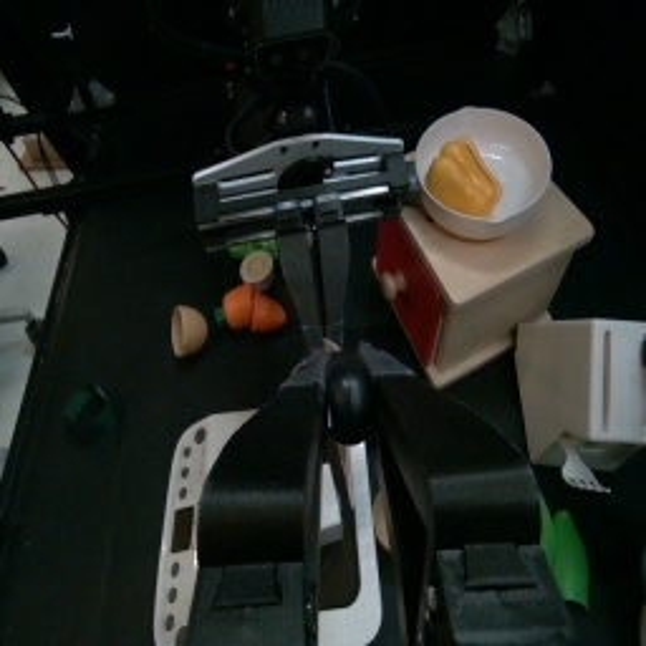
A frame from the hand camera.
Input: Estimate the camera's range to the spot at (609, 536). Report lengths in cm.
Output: 33.4 centimetres.
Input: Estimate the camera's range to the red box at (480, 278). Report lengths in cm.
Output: 33.3 centimetres.
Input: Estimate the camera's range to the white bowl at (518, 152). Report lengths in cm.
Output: 36.7 centimetres.
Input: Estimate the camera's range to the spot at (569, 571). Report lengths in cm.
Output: 31.8 centimetres.
